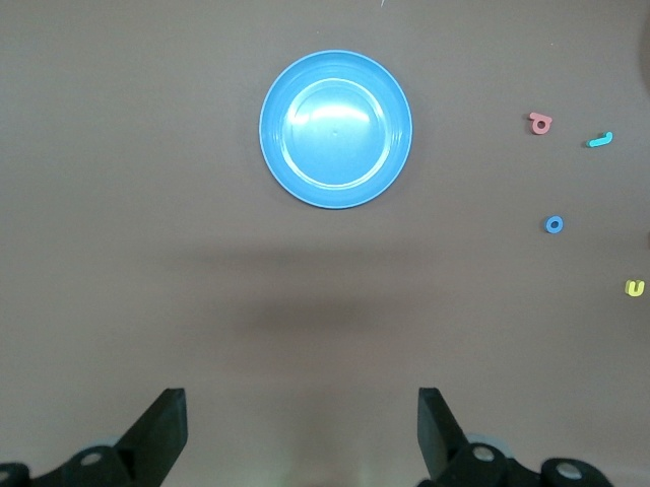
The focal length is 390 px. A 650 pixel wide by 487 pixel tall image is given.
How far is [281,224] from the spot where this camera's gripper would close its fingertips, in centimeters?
40.2

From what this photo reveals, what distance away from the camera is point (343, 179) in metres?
0.537

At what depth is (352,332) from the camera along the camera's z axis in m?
0.589

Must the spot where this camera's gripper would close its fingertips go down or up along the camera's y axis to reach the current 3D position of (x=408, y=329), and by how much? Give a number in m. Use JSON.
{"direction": "down", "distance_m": 0.060}

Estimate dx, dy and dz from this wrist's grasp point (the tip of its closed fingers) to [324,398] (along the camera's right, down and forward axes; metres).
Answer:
(0.005, 0.171, 0.446)

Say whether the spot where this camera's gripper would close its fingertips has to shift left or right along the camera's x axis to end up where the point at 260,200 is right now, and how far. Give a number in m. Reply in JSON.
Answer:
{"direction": "left", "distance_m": 0.083}

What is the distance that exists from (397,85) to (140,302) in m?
0.463

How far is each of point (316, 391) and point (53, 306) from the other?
40.4 centimetres

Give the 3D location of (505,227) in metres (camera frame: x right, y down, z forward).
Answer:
(0.256, -0.029, 0.567)

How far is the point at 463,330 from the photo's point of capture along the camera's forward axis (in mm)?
597

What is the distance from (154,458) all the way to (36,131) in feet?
1.818

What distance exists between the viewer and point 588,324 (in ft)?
1.987

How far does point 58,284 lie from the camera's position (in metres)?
0.555

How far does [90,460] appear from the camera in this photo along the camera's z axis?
10.2 centimetres

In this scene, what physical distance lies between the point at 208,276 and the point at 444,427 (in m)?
0.489

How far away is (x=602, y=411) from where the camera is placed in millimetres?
639

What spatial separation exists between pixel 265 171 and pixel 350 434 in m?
0.430

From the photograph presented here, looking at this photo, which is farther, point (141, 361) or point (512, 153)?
point (141, 361)

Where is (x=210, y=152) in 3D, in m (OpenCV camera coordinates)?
(-0.158, -0.128, 0.527)

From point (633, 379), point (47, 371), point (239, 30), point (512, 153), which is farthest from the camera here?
point (633, 379)

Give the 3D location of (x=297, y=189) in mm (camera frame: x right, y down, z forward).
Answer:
(-42, -79, 529)

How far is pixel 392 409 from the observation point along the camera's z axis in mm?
620

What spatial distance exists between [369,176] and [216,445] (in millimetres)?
482

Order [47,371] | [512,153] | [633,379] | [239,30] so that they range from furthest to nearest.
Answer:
[633,379], [47,371], [512,153], [239,30]

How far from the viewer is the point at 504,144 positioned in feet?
1.780

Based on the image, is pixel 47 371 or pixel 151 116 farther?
pixel 47 371
